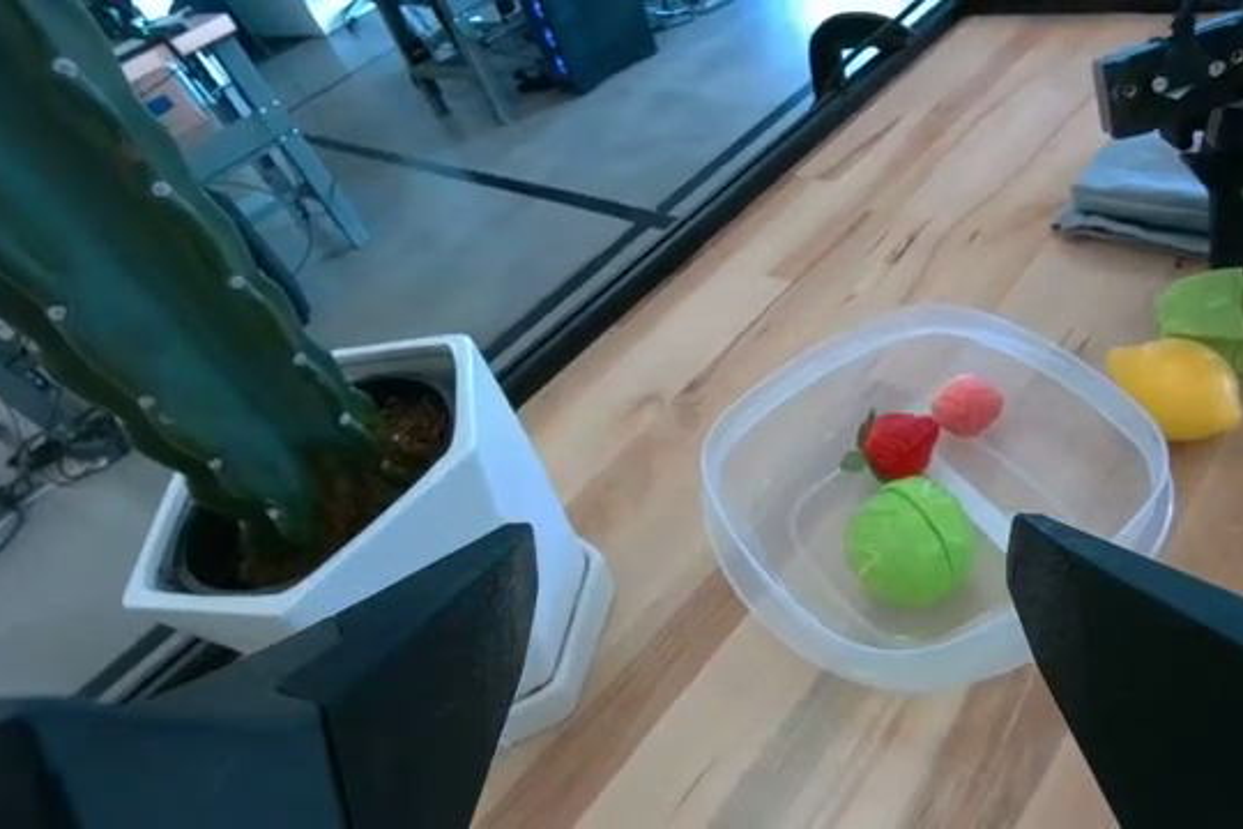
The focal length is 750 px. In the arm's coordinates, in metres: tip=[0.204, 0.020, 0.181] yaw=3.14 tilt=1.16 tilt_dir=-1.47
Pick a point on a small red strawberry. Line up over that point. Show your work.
Small red strawberry: at (894, 436)
Where the gripper would land: below the image
Offset right in the image ≈ 0.041 m
Offset up in the image ≈ 0.176 m
Image right, in the arm's axes = (cos(yaw), sin(yaw)) = (cos(3.14), sin(3.14)) = (-1.000, 0.002)
Image up, in the arm's axes = (-sin(yaw), cos(yaw)) = (-0.002, -1.000)
Move = offset right * image right + offset up * image up = 0.041 * (-1.000, 0.002) + 0.176 * (-0.002, -1.000) = (-0.041, -0.176) m
Target = tip + move = (0.204, 0.020) + (-0.041, -0.176) = (0.163, -0.156) m
Length of the move = sqrt((-0.041)^2 + (-0.176)^2) = 0.181 m
Already lined up (within 0.02 m)? 0.181 >= 0.02, so no
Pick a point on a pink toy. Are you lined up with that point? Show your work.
Pink toy: at (965, 401)
Where the gripper would land: below the image
Offset right in the image ≈ 0.079 m
Offset up in the image ≈ 0.198 m
Image right, in the arm's axes = (cos(yaw), sin(yaw)) = (cos(3.14), sin(3.14)) = (-1.000, 0.002)
Image up, in the arm's axes = (-sin(yaw), cos(yaw)) = (-0.002, -1.000)
Move = offset right * image right + offset up * image up = 0.079 * (-1.000, 0.002) + 0.198 * (-0.002, -1.000) = (-0.079, -0.198) m
Target = tip + move = (0.204, 0.020) + (-0.079, -0.198) = (0.125, -0.178) m
Length of the move = sqrt((-0.079)^2 + (-0.198)^2) = 0.213 m
Lined up (within 0.02 m)? 0.213 >= 0.02, so no
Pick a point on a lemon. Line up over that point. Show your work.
Lemon: at (1170, 371)
Where the gripper would land: below the image
Offset right in the image ≈ 0.161 m
Offset up in the image ≈ 0.179 m
Image right, in the arm's axes = (cos(yaw), sin(yaw)) = (cos(3.14), sin(3.14)) = (-1.000, 0.002)
Image up, in the arm's axes = (-sin(yaw), cos(yaw)) = (-0.002, -1.000)
Move = offset right * image right + offset up * image up = 0.161 * (-1.000, 0.002) + 0.179 * (-0.002, -1.000) = (-0.161, -0.179) m
Target = tip + move = (0.204, 0.020) + (-0.161, -0.179) = (0.043, -0.159) m
Length of the move = sqrt((-0.161)^2 + (-0.179)^2) = 0.241 m
Already lined up (within 0.02 m)? 0.241 >= 0.02, so no
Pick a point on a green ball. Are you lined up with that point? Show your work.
Green ball: at (910, 533)
Where the gripper would land: below the image
Offset right in the image ≈ 0.036 m
Offset up in the image ≈ 0.113 m
Image right, in the arm's axes = (cos(yaw), sin(yaw)) = (cos(3.14), sin(3.14)) = (-1.000, 0.002)
Image up, in the arm's axes = (-sin(yaw), cos(yaw)) = (-0.002, -1.000)
Move = offset right * image right + offset up * image up = 0.036 * (-1.000, 0.002) + 0.113 * (-0.002, -1.000) = (-0.036, -0.113) m
Target = tip + move = (0.204, 0.020) + (-0.036, -0.113) = (0.168, -0.093) m
Length of the move = sqrt((-0.036)^2 + (-0.113)^2) = 0.119 m
Lined up (within 0.02 m)? 0.119 >= 0.02, so no
